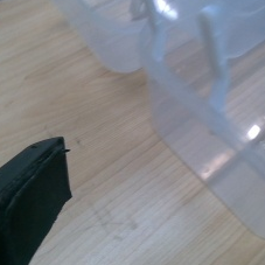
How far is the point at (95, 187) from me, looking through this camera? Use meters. 0.239 m.
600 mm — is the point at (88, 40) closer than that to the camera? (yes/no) Yes.
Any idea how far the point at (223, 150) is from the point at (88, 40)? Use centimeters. 22.6 cm.
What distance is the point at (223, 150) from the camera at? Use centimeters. 24.5 cm.
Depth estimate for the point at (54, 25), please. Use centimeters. 37.0 cm.
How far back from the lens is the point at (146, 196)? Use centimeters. 23.0 cm.
